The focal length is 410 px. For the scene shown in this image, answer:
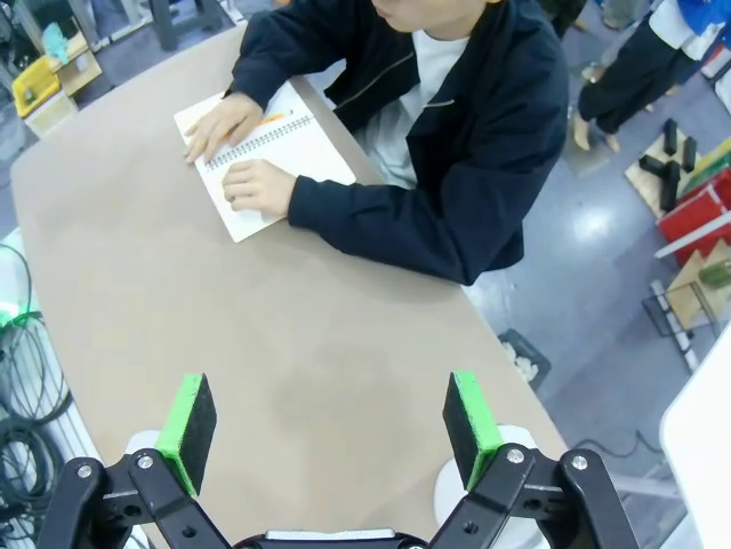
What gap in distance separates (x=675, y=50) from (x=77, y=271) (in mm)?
1894

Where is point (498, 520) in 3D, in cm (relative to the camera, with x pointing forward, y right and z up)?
(7.4, 2.7, -4.8)

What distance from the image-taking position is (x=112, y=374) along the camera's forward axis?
1.729ft

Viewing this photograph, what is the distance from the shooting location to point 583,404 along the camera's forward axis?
1.47 meters

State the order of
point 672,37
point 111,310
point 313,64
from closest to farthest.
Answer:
point 111,310, point 313,64, point 672,37

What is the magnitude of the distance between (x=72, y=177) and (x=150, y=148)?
163 mm

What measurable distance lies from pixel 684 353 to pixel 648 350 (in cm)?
22.8

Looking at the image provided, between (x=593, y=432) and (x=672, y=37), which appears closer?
(x=672, y=37)

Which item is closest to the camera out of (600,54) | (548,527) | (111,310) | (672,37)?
(548,527)

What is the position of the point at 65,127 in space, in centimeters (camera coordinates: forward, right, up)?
(62.6, -59.1, 31.1)

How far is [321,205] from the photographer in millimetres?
553

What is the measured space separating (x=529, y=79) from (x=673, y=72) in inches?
55.36

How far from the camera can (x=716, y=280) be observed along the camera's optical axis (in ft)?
4.01

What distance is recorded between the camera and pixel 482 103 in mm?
508

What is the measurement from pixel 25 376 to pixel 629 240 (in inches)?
88.69

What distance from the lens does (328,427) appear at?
539mm

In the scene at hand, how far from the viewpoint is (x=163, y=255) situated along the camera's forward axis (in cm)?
58.0

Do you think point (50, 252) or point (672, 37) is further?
point (672, 37)

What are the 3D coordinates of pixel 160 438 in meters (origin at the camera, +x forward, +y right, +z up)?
(0.098, -0.056, -0.041)

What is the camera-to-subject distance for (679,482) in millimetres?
561

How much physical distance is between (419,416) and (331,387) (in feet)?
0.42

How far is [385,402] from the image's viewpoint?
55.4 cm

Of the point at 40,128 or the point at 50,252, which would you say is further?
the point at 40,128
